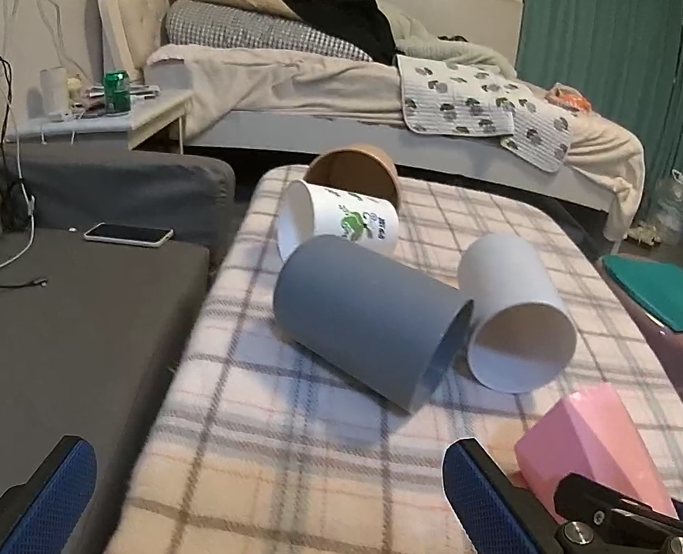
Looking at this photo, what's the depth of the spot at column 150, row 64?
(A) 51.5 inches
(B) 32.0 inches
A
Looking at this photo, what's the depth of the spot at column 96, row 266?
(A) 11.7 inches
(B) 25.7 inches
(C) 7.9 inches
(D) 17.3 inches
B
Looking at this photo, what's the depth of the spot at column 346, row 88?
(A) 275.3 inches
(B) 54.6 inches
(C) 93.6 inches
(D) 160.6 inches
B
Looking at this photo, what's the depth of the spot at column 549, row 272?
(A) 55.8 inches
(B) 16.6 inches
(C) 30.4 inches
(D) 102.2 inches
B
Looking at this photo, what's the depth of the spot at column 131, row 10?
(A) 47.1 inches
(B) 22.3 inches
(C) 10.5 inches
A
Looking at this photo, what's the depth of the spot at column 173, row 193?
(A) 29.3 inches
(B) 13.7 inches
A
